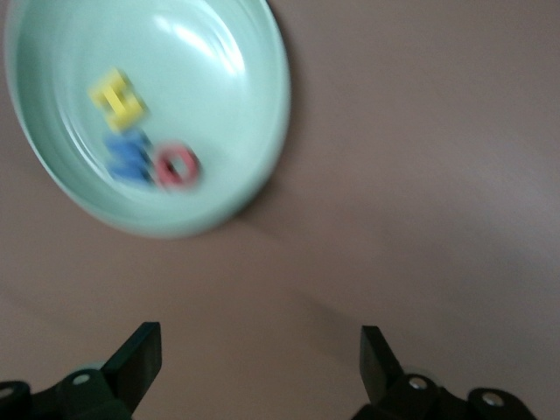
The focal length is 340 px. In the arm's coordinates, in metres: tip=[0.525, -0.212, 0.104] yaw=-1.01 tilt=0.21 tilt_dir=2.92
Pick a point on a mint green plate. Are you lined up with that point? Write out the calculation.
Mint green plate: pixel (262, 131)
Going straight down, the gripper lands at: (289, 261)
Error right in the picture ~ -0.015 m
Error up in the picture ~ 0.099 m
Picture right, in the arm's axes = (cos(yaw), sin(yaw)) = (cos(-1.01), sin(-1.01)) = (0.532, -0.847)
Picture up, in the arm's axes = (-sin(yaw), cos(yaw)) = (0.847, 0.532)
Move = error right * picture right + error up * picture up = -0.015 * (0.532, -0.847) + 0.099 * (0.847, 0.532) = (0.076, 0.065) m
Goal = tip + move = (0.525, -0.212) + (0.076, 0.065) = (0.601, -0.147) m
Length of the move = sqrt(0.076**2 + 0.065**2) = 0.100 m
Lined up (within 0.02 m)? 0.100 >= 0.02, so no
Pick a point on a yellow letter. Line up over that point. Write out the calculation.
Yellow letter: pixel (119, 96)
Going straight down, the gripper lands at: (289, 261)
Error right in the picture ~ -0.123 m
Error up in the picture ~ 0.127 m
Picture right, in the arm's axes = (cos(yaw), sin(yaw)) = (cos(-1.01), sin(-1.01)) = (0.532, -0.847)
Picture up, in the arm's axes = (-sin(yaw), cos(yaw)) = (0.847, 0.532)
Move = error right * picture right + error up * picture up = -0.123 * (0.532, -0.847) + 0.127 * (0.847, 0.532) = (0.042, 0.172) m
Goal = tip + move = (0.525, -0.212) + (0.042, 0.172) = (0.567, -0.040) m
Length of the move = sqrt(0.042**2 + 0.172**2) = 0.177 m
Already lined up (within 0.02 m)? 0.177 >= 0.02, so no
